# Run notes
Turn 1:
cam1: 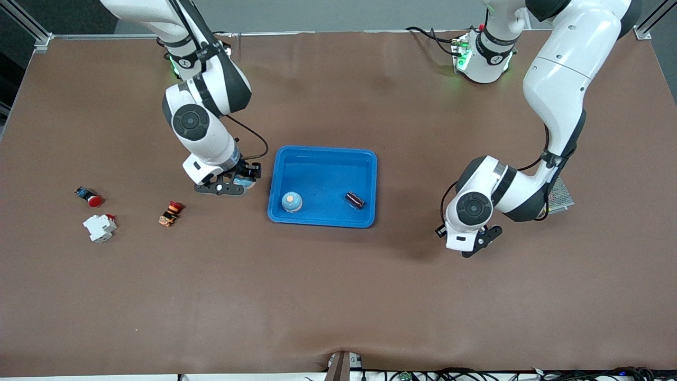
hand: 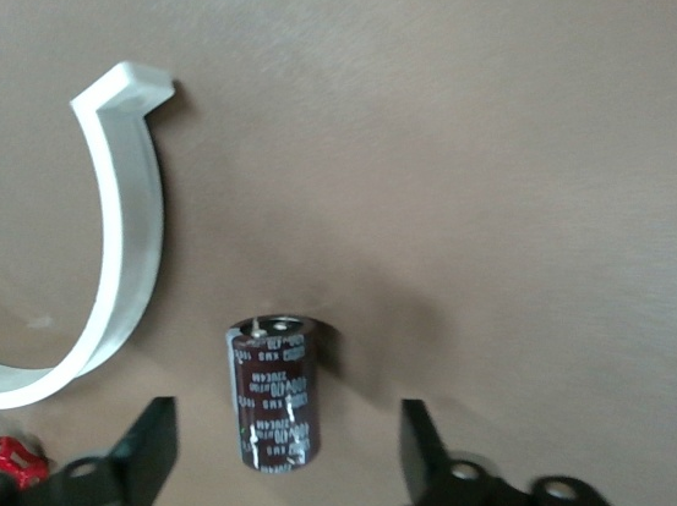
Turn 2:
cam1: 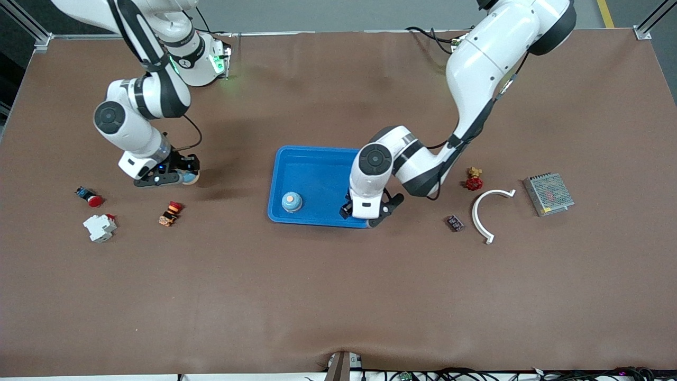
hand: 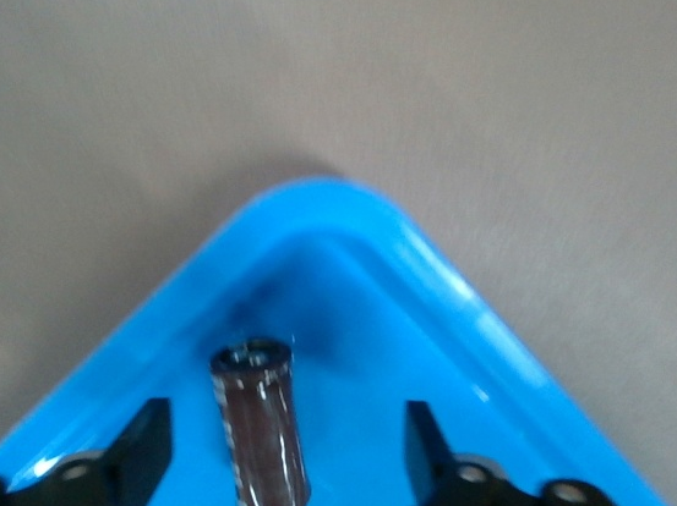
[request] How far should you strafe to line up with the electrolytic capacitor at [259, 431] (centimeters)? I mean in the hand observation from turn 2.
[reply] 0.9 left
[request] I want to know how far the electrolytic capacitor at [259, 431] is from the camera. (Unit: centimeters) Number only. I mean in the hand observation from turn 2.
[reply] 16.0
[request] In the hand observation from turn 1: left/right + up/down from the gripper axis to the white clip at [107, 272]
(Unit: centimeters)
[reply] 6.2 left; 5.5 up
